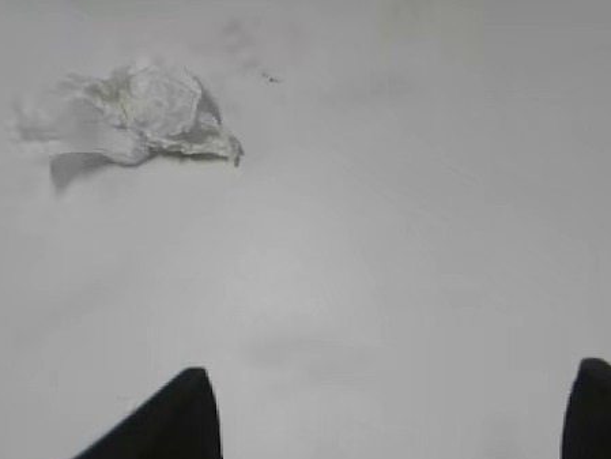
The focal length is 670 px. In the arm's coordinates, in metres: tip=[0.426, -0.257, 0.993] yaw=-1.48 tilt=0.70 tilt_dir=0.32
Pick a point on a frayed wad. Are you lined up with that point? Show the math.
Frayed wad: pixel (139, 108)
Where the gripper would land if it went straight down: (465, 437)
Offset right in the picture ≈ -0.166 m
Offset up in the picture ≈ 0.173 m
Picture right, in the arm's axes = (cos(yaw), sin(yaw)) = (cos(-1.48), sin(-1.48)) = (0.091, -0.996)
Picture up, in the arm's axes = (-sin(yaw), cos(yaw)) = (0.996, 0.091)
Move = offset right × picture right + offset up × picture up = -0.166 × (0.091, -0.996) + 0.173 × (0.996, 0.091) = (0.157, 0.181) m
Target = tip + move = (0.426, -0.257) + (0.157, 0.181) = (0.583, -0.076) m
Length of the move = √(0.157² + 0.181²) = 0.240 m
Lined up (within 0.02 m)? 0.240 ≥ 0.02, so no
